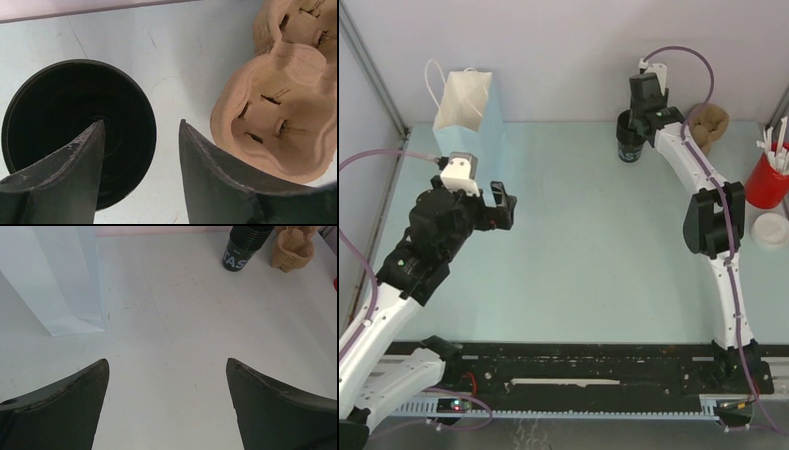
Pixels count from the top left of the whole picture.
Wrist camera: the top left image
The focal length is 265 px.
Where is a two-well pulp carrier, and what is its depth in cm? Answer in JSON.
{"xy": [280, 116], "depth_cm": 27.6}
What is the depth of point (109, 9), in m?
0.33
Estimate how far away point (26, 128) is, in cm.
16.3
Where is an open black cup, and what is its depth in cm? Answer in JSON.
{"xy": [66, 110], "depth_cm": 18.6}
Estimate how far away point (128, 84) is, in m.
0.17
